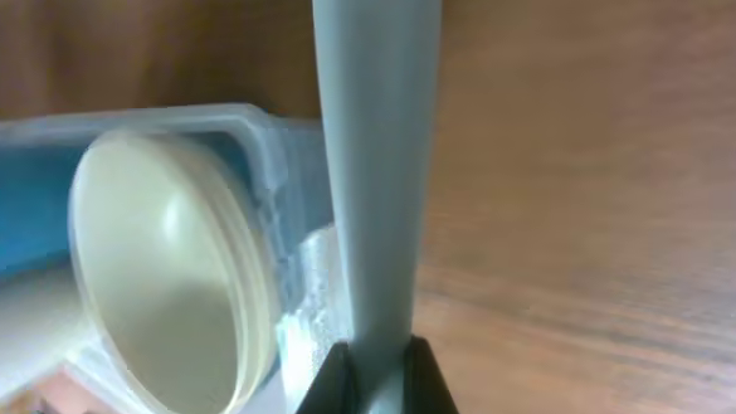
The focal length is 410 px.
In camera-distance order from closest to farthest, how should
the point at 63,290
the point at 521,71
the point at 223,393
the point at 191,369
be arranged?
the point at 521,71 < the point at 223,393 < the point at 191,369 < the point at 63,290

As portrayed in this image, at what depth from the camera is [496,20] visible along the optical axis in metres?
0.189

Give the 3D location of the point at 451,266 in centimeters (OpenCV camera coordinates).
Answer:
(4.6, 3.3, 22.5)

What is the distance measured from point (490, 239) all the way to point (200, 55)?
0.811ft

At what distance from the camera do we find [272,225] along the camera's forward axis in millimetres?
151

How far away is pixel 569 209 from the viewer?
186mm

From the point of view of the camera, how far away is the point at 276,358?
0.687 ft

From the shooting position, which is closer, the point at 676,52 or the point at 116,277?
the point at 676,52

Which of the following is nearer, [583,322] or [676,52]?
[676,52]

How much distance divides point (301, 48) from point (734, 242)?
0.763ft

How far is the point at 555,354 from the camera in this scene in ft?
0.662

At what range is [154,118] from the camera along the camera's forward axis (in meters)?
0.198

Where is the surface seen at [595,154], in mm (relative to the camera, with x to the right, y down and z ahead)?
(98, -23, 176)

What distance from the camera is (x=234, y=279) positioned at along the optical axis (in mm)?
182

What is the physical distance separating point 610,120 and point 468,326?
4.92 inches

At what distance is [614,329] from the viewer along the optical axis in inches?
7.28

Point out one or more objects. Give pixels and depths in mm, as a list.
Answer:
- container [249,123]: 143 mm

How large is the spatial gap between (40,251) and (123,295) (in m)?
0.059
